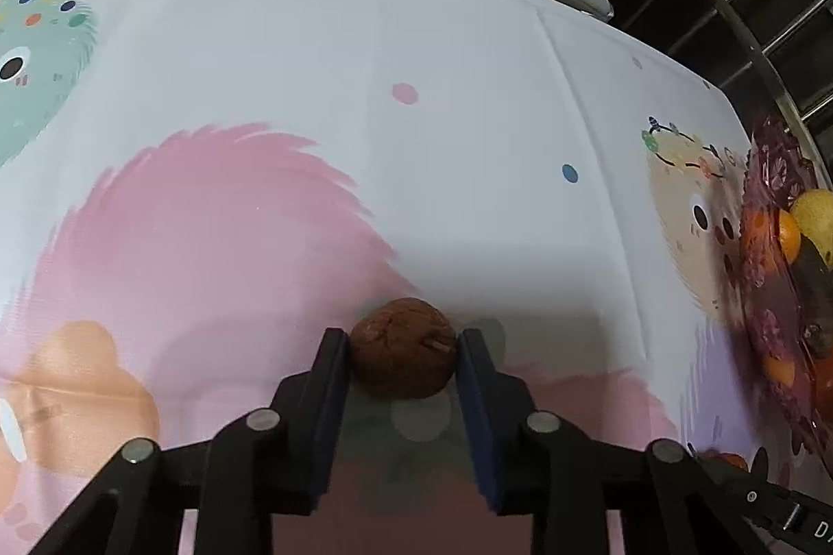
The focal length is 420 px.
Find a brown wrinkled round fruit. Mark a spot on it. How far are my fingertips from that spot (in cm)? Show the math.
Where the fingertips would meet: pixel (395, 347), depth ≈ 13.1 cm
Brown wrinkled round fruit: pixel (404, 345), depth ≈ 11.1 cm
Forward = object depth − fingertip depth = 11.1 − 13.1 = -2.0 cm
Right of the fingertips ≈ 0.2 cm
Down from the fingertips ≈ -0.6 cm
Total distance = √(forward² + right² + down²) = √((-2.0)² + 0.2² + (-0.6)²) = 2.1 cm
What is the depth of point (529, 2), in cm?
25.7
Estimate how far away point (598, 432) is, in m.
0.148
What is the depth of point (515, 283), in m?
0.161
